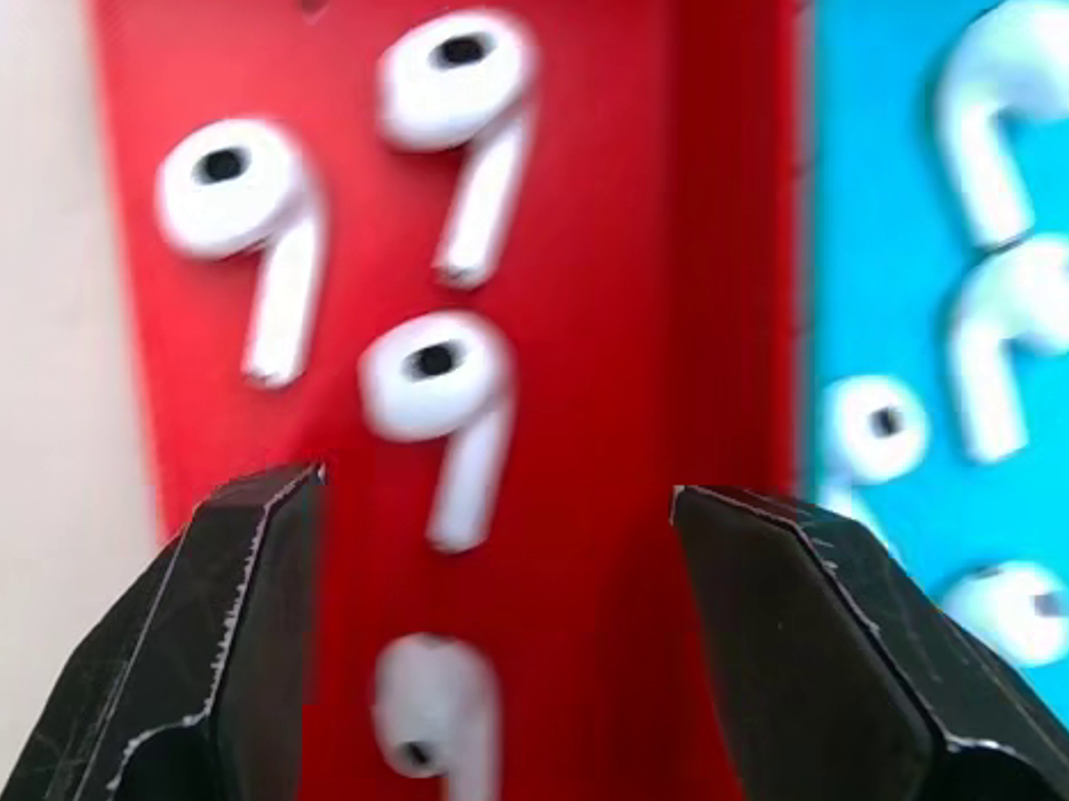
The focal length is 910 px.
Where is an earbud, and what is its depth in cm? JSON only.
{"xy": [236, 191], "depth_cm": 10.0}
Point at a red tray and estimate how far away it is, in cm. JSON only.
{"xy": [639, 294], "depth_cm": 11.8}
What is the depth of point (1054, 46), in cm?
11.0
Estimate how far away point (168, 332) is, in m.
0.11
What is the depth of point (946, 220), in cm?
12.4
